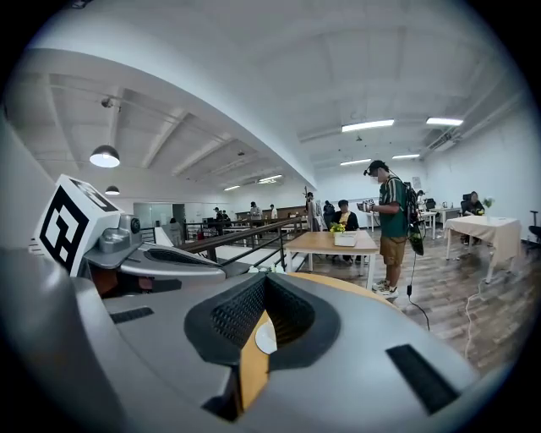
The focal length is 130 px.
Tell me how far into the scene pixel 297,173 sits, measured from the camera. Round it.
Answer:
3.1 m
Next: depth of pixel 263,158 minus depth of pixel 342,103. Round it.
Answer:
2.6 m
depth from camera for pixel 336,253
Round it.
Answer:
1.2 m
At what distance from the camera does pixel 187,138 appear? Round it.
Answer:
3.2 m
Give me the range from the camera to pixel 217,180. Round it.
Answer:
6.5 m
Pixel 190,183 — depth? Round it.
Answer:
6.1 m
